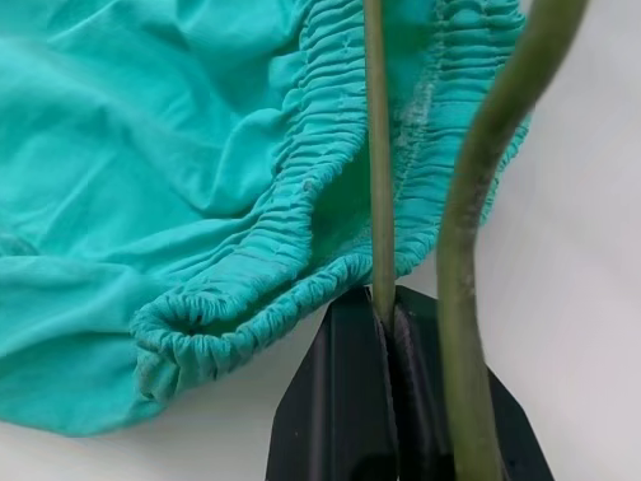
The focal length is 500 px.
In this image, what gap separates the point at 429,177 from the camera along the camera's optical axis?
4.11 inches

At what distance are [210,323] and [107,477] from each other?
5.4 cm

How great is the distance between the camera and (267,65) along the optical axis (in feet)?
0.414

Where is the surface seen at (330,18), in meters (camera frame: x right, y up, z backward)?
(0.002, 0.047, -0.106)

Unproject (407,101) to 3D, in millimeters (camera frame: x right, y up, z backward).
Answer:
(19, 30, -109)

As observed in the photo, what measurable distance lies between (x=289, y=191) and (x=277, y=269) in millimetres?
18

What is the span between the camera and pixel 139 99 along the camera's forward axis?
0.137 metres

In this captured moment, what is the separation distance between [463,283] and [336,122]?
0.054 m

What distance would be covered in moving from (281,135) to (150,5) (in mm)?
65

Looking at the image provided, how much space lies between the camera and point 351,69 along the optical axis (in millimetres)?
105

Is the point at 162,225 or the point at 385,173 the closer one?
the point at 385,173

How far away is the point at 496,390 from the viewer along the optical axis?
6.5 cm

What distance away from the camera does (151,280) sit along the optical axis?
10.8 cm

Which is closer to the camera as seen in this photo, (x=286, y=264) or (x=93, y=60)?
(x=286, y=264)

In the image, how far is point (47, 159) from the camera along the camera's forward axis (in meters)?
0.135

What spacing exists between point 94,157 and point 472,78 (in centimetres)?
9.6

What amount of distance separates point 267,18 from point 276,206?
5.6 centimetres

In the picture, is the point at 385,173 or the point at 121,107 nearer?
the point at 385,173

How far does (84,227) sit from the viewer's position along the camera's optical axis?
0.125m

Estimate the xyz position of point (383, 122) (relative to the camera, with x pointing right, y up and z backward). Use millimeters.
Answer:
(11, 21, -89)

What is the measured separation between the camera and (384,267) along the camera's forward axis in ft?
0.267
